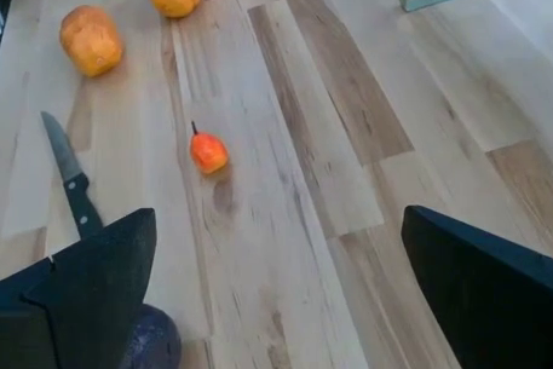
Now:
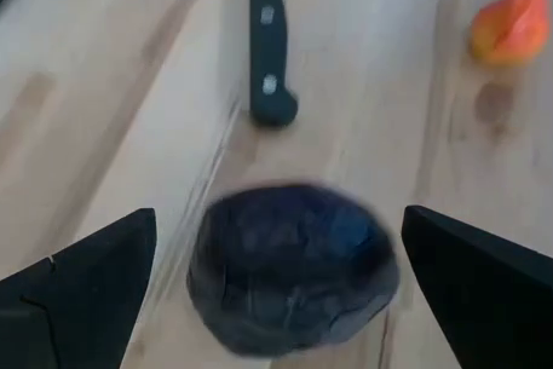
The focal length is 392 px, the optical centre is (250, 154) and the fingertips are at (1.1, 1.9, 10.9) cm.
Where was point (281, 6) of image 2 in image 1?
[91, 208]
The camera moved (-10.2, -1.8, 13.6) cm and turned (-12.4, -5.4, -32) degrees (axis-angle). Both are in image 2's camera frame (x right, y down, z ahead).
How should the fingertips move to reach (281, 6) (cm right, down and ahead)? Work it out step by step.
In image 1: (91, 208)
Lens distortion: small
Corrected for the turn = (91, 208) rotated by (12.4, 5.4, 32) degrees = (147, 46)
Disparity in x = 147 − 281 = -134 px
Pixels from centre = 147 − 250 = -103 px
Depth = (focal length × move right − pixels from centre × move ahead) / disparity = (392 × (-10.2) − (-103) × 13.6) / (-134) = (-3998.4 − (-1400.8)) / (-134) = -2597.6 / (-134) = 19.4 cm
Right of the camera = (x − centre x) × depth / focal length = (281 − 250) × 19.4 / 392 = 1.5 cm
Down from the camera = (y − centre y) × depth / focal length = (6 − 154) × 19.4 / 392 = -7.3 cm
Offset = (right, down, depth) − fingertips = (1.5, -7.3, 19.4) − (1.1, 1.9, 10.9) = (0.4, -9.2, 8.5) cm
Would closing now pinch that exact spot? no
